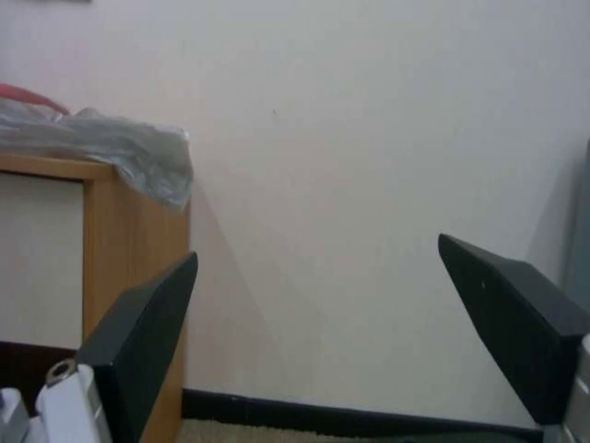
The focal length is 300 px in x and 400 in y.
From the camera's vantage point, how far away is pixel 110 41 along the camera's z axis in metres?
0.638

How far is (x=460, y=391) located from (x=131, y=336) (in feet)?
2.715

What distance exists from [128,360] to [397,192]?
0.653 m

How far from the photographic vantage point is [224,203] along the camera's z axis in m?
0.674

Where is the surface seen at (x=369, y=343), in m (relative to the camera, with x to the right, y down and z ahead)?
(0.174, 0.213, 0.710)

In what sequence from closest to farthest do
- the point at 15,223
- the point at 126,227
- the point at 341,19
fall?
the point at 15,223
the point at 126,227
the point at 341,19

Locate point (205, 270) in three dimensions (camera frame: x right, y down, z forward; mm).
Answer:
(-209, 81, 690)

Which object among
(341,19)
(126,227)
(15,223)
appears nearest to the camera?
(15,223)

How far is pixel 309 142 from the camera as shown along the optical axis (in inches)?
25.95

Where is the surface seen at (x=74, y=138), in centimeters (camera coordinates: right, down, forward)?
(-27.3, -7.9, 36.6)

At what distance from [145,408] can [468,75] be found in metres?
0.745

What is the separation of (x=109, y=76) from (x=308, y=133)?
44.4 cm

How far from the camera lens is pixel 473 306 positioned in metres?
0.104

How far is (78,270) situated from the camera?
1.128ft

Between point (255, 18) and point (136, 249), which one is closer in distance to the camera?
point (136, 249)

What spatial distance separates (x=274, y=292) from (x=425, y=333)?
1.191 feet

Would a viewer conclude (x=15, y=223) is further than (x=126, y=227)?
No

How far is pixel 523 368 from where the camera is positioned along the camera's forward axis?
8.4 cm

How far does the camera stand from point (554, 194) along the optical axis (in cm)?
66.4

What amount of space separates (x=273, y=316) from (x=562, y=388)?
653 millimetres

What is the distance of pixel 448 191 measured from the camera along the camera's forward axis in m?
0.667

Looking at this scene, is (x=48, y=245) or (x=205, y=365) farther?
(x=205, y=365)

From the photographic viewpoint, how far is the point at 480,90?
643 millimetres
